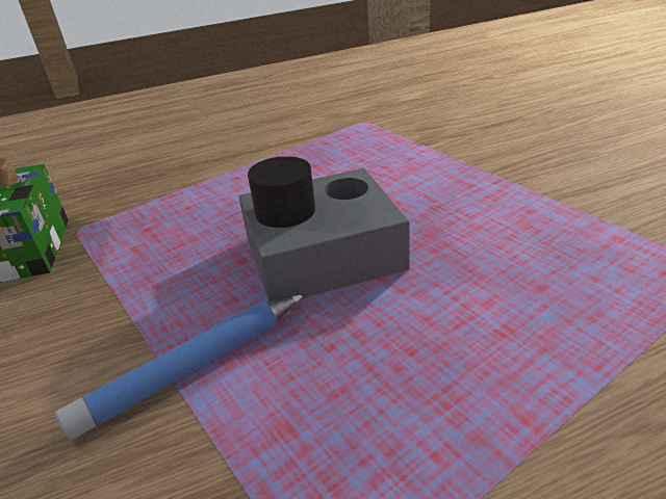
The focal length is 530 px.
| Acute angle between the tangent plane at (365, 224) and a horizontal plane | 0 degrees |
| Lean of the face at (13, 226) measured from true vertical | 0 degrees |
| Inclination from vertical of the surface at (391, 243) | 0 degrees |
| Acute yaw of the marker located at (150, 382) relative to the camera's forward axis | 55 degrees |
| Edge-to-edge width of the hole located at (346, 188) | 3 cm |
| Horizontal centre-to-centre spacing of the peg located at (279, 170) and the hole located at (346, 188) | 5 cm |
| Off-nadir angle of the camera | 54 degrees |
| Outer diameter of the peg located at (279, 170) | 4 cm |
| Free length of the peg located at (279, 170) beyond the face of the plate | 3 cm |
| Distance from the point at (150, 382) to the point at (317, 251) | 12 cm |
